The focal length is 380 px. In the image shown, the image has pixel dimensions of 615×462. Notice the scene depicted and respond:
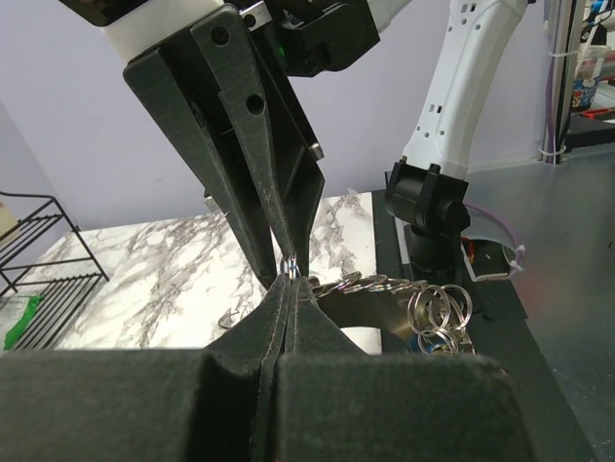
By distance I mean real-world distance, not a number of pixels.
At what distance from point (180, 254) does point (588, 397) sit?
60.7 cm

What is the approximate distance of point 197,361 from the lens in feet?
0.12

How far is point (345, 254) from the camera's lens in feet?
1.93

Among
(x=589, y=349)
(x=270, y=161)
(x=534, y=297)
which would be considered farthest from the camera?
(x=534, y=297)

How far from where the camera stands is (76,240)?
0.84 m

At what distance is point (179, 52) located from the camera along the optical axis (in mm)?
179

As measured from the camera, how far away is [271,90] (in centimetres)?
19.3

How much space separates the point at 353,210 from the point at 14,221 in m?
0.53

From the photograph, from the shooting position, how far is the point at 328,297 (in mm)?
154

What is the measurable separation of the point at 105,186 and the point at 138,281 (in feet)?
1.06

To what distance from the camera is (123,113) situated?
29.78 inches

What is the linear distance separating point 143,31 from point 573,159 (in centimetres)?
74.8

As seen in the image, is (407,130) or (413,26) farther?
(407,130)

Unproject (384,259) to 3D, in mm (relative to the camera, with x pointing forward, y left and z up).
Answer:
(560, -113, -42)

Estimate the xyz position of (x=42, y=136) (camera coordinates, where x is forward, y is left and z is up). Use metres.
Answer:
(0.806, 0.562, 0.199)

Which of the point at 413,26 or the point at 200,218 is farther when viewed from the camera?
the point at 200,218

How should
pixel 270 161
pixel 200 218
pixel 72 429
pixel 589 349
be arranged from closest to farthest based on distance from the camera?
pixel 72 429 → pixel 270 161 → pixel 589 349 → pixel 200 218

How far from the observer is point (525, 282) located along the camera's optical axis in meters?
0.46

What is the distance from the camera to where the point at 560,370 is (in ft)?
1.17

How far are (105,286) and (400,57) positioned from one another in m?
0.64

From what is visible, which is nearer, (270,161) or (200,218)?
(270,161)

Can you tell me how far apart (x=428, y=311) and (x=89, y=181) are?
35.04 inches

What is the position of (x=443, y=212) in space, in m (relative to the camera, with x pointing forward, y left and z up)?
(0.419, -0.150, 0.020)
